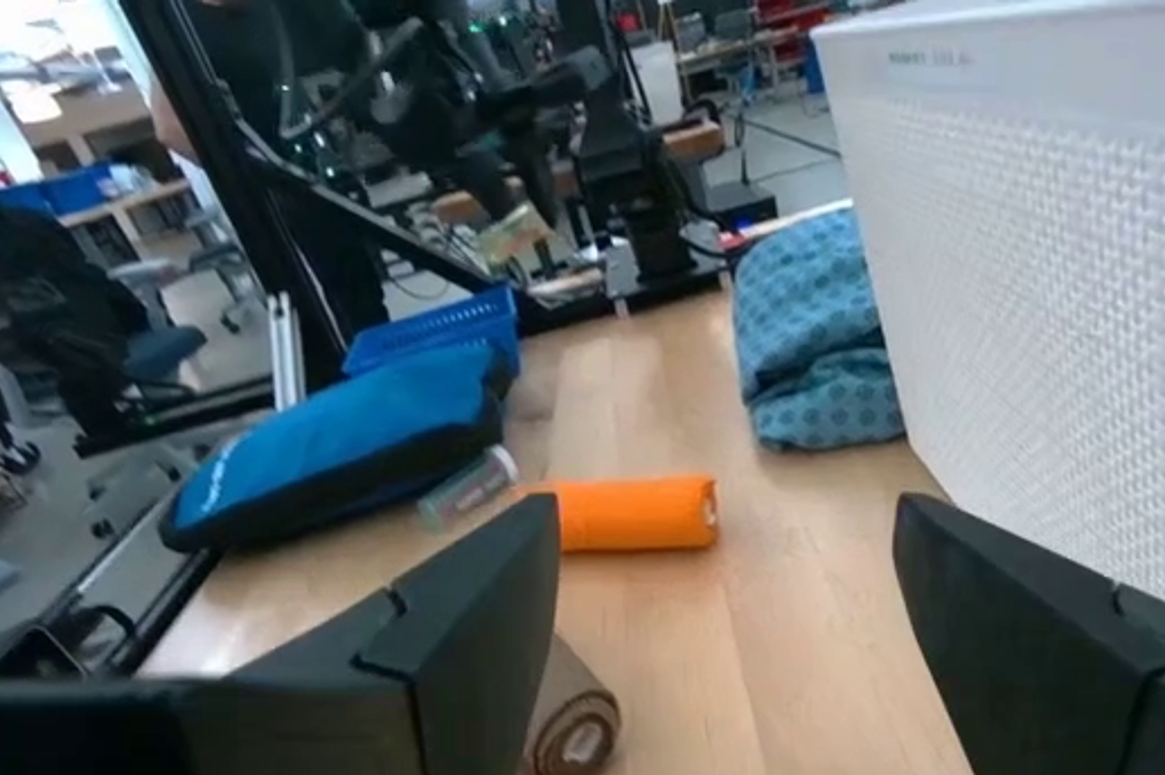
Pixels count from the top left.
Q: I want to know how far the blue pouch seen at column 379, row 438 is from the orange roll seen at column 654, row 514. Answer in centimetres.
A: Looks like 20.7 centimetres.
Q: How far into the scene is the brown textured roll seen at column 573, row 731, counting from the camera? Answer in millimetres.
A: The brown textured roll seen at column 573, row 731 sits about 261 millimetres away.
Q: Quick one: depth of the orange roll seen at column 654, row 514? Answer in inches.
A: Around 14.5 inches.
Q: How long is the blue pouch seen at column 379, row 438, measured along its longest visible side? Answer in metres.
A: 0.234 metres.
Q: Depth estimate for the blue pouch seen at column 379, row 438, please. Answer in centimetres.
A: 46.8 centimetres or so.
